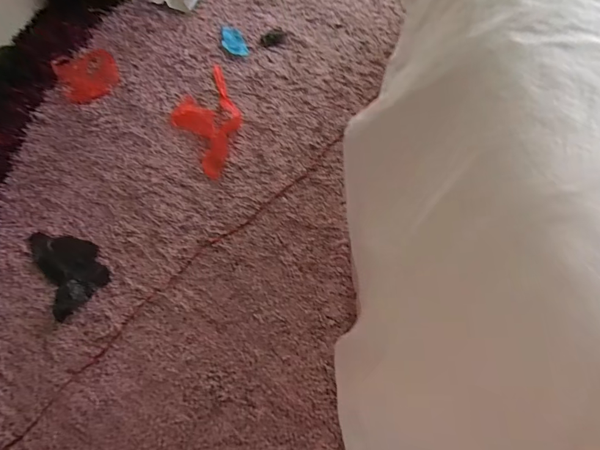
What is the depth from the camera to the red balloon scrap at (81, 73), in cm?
118.6
